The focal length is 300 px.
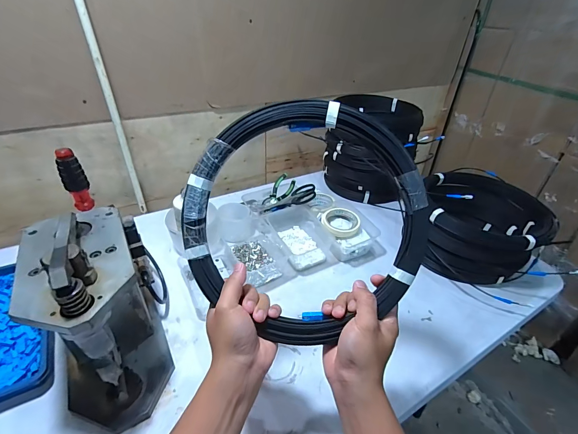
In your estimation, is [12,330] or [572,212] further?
[572,212]

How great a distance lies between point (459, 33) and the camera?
1.246 metres

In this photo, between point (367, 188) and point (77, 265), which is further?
point (367, 188)

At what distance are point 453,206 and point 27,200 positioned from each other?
114.6 cm

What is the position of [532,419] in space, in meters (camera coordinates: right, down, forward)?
(0.921, 0.765, 1.132)

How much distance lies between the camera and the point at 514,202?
77.5 centimetres

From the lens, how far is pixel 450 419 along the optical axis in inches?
43.66

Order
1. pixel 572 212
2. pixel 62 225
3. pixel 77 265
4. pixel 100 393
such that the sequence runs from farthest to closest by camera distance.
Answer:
pixel 572 212, pixel 100 393, pixel 62 225, pixel 77 265

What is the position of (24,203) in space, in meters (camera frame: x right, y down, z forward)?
(-0.715, -0.037, 0.808)

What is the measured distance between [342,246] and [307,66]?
671 millimetres

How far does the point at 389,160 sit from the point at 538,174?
3.927ft

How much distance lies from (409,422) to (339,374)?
3.399 ft

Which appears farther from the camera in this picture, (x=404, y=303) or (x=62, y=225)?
(x=404, y=303)

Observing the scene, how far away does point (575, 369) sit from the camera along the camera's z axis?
4.000 feet

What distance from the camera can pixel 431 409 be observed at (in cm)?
113.0

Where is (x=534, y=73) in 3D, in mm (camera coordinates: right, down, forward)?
(917, -535, 1116)

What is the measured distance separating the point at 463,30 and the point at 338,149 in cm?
87.4

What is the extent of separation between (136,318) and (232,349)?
279 millimetres

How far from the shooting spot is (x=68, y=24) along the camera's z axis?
682 millimetres

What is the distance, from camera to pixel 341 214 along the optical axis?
79.6 cm

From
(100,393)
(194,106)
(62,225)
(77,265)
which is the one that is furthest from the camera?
(194,106)

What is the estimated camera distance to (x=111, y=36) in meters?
0.707

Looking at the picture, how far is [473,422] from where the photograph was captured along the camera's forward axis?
1110 millimetres
